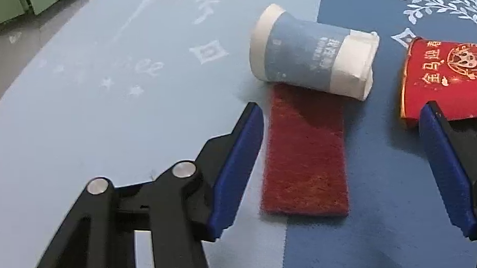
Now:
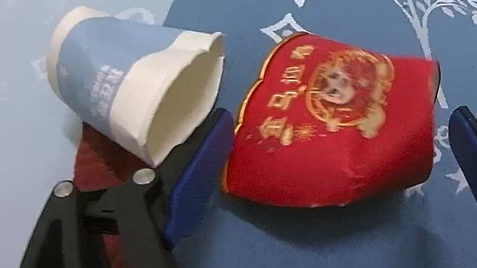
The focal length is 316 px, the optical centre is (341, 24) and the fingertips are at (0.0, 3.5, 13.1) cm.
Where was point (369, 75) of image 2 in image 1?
out of view
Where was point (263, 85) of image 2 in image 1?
[412, 59]
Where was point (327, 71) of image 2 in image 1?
[457, 52]
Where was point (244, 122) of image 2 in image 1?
[408, 77]
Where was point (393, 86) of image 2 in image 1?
out of view
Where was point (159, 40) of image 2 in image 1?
[340, 31]
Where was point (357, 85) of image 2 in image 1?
out of view
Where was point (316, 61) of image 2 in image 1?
[447, 47]
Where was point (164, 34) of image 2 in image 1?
[339, 28]
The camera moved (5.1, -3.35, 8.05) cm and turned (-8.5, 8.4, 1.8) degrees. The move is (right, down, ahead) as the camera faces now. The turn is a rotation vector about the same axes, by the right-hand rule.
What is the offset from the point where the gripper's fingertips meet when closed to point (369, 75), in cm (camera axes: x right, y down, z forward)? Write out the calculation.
Match in image 1: out of view, so can't triangulate
Depth by eye ≈ 12.5 cm
Right of the camera = (x − centre x) × depth / focal length = (369 − 341) × 12.5 / 316 = 1.1 cm
Down from the camera = (y − centre y) × depth / focal length = (75 − 24) × 12.5 / 316 = 2.0 cm
From the fingertips = (right, down, depth) − fingertips = (1.1, 2.0, 12.5) − (0.0, 3.5, 13.1) = (1.1, -1.5, -0.6) cm
If I closed now, would that point be between the fingertips? maybe
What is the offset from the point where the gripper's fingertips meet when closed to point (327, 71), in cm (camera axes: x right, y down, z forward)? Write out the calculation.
Match in image 1: (457, 52)
Lens distortion: too large to triangulate
Depth by eye ≈ 12.8 cm
Right of the camera = (x − centre x) × depth / focal length = (327 − 341) × 12.8 / 316 = -0.6 cm
Down from the camera = (y − centre y) × depth / focal length = (71 − 24) × 12.8 / 316 = 1.9 cm
From the fingertips = (right, down, depth) − fingertips = (-0.6, 1.9, 12.8) − (0.0, 3.5, 13.1) = (-0.6, -1.6, -0.3) cm
If I closed now, would that point be between the fingertips? maybe
